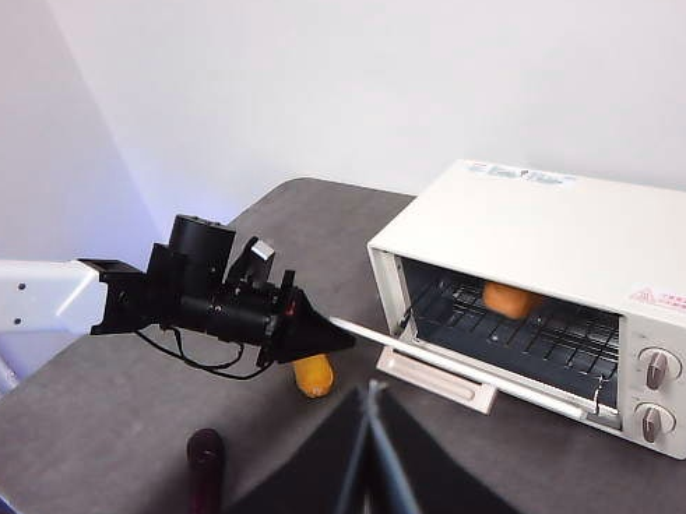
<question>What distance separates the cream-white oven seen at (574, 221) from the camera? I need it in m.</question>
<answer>0.667 m</answer>
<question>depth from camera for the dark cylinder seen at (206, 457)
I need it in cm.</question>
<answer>73.5 cm</answer>
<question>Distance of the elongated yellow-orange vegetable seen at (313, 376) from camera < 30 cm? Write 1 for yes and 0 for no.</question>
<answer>0</answer>
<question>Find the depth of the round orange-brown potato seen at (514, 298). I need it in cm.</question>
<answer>66.4 cm</answer>
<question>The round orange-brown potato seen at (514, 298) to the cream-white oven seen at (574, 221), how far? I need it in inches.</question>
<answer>4.1 in</answer>
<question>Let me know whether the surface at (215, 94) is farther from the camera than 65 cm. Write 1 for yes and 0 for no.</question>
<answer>1</answer>
